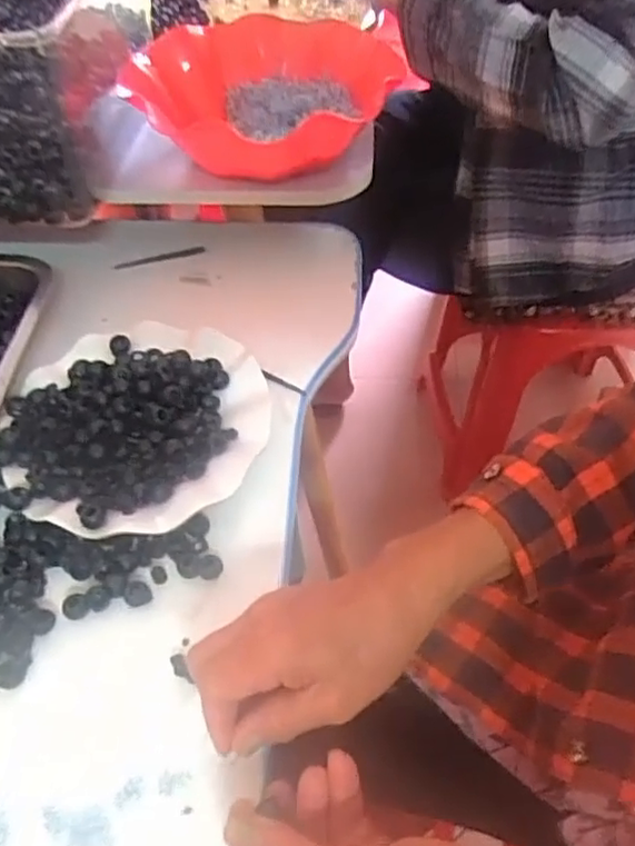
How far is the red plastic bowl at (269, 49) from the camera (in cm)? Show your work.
Edges: (118, 78), (386, 100)
Real size: about 23.0 cm
Size in pixels = sqrt((386 - 118)^2 + (100 - 78)^2) = 269 px
Focal length: about 690 px
Distance from the camera = focal length * real size / size in pixels = 690 * 23.0 / 269 = 59.0 cm
